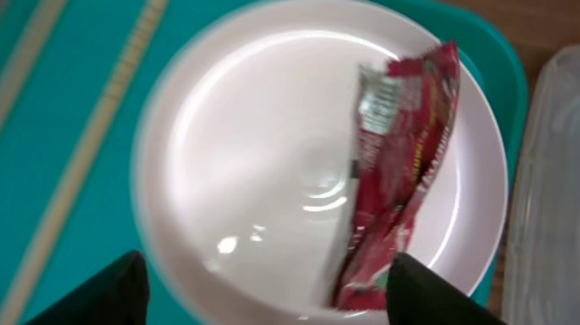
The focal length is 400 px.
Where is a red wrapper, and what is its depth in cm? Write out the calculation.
Pixel: (406, 94)
Endpoints: (381, 308), (412, 59)
Size in the image = sqrt((412 - 381)**2 + (308 - 59)**2) = 251 px
Actual size ~ 12.6 cm
Distance = focal length * actual size / size in the image = 400 * 12.6 / 251 = 20.1 cm
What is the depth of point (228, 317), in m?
0.20
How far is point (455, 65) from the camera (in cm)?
18.6
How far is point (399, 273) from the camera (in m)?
0.09
